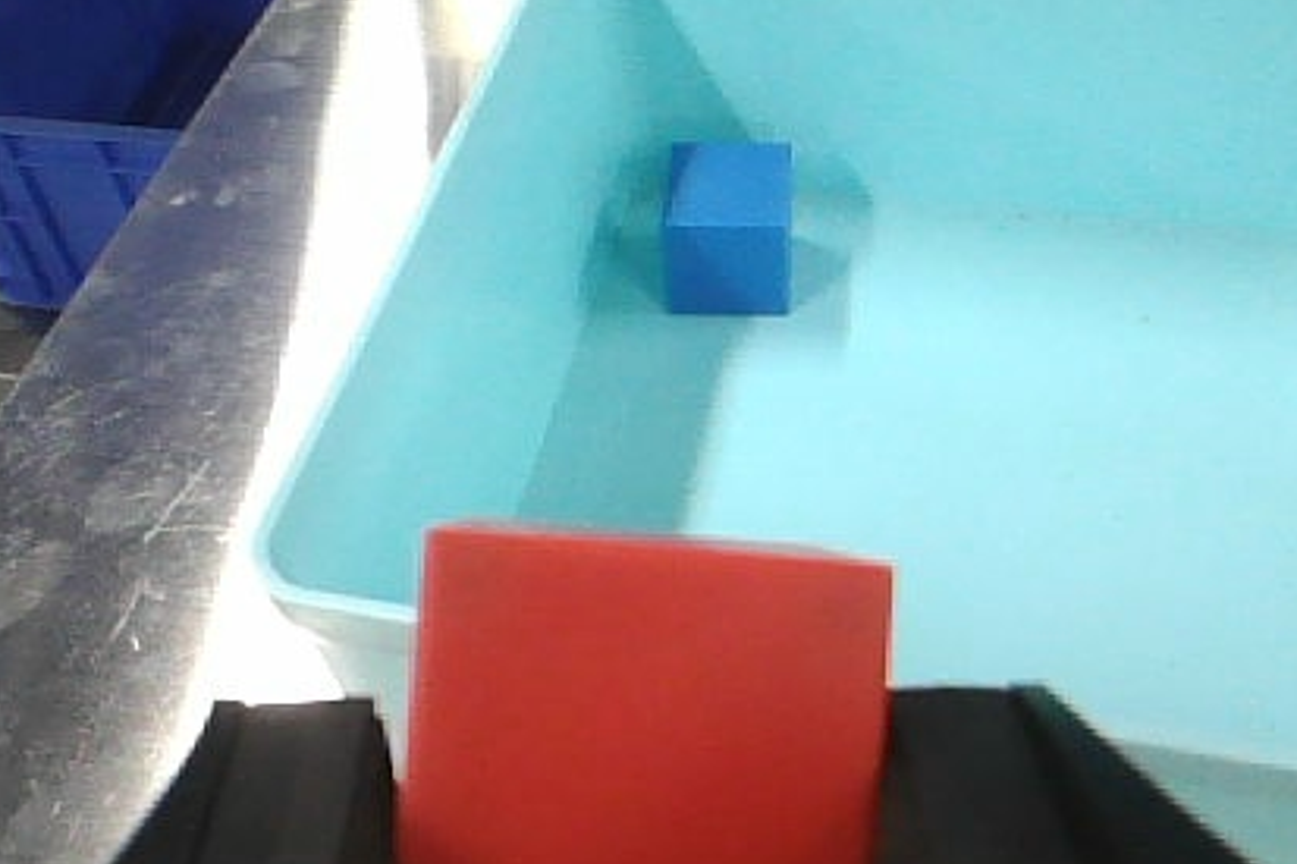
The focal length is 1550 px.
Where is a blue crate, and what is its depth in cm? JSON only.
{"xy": [80, 64], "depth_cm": 110.7}
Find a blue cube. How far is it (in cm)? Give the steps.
Pixel: (730, 190)
Edges: (727, 142), (727, 312)
Span in the image = 312 - 142 = 170 px
Physical span ~ 4.8 cm
Distance = focal length * physical span / span in the image = 1550 * 4.8 / 170 = 43.8 cm
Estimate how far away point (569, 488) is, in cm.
40.4
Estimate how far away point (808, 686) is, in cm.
10.5
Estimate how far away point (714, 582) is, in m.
0.10
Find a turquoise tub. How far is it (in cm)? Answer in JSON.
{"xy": [1198, 347], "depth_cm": 41.6}
